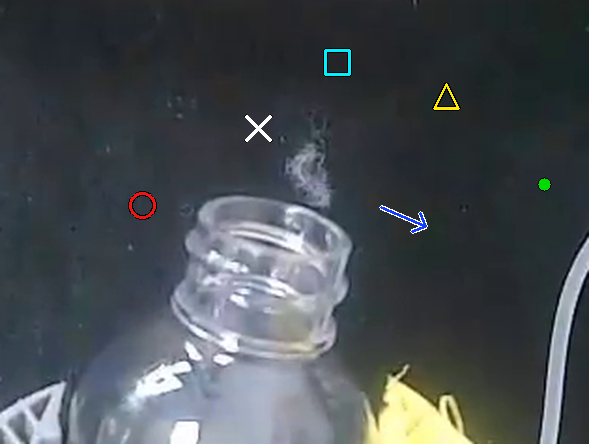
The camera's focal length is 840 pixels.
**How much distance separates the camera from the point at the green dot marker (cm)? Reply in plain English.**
The range from the camera to the point at the green dot marker is 19.2 cm.

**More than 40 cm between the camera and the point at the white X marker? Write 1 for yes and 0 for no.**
0

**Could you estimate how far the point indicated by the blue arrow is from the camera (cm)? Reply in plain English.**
The point indicated by the blue arrow appears at a camera distance of 19.0 cm.

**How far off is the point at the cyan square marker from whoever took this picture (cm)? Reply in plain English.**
From where the picture was taken, the point at the cyan square marker is about 19.5 cm away.

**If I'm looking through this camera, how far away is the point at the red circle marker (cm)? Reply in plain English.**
Measured from the camera, the point at the red circle marker is 19.0 cm away.

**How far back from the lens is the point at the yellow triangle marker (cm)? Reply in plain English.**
The point at the yellow triangle marker lies at roughly 19.5 cm from the camera.

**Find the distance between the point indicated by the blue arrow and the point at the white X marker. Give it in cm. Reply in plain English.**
Measured in 3D, the distance from the point indicated by the blue arrow to the point at the white X marker is 4.3 cm.

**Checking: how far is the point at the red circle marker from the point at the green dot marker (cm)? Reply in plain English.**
From the point at the red circle marker to the point at the green dot marker it is 8.8 cm.

